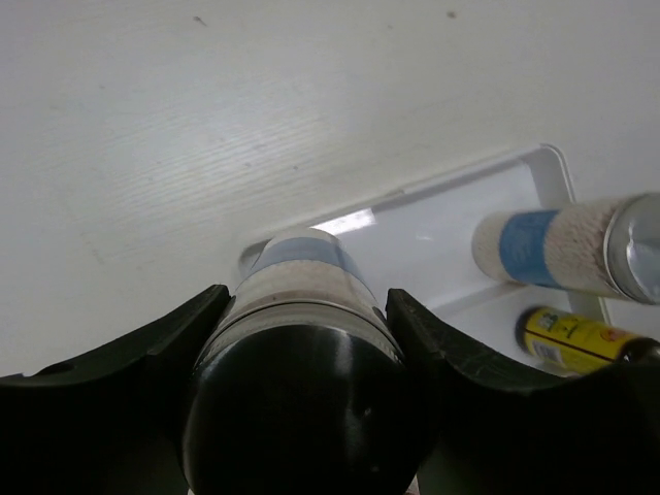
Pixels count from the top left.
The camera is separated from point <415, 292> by 338 millimeters.
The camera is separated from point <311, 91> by 323 millimeters.
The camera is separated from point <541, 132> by 354 millimeters.
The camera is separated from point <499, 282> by 349 millimeters.
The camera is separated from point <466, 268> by 344 millimeters.
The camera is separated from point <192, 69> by 308 millimeters.
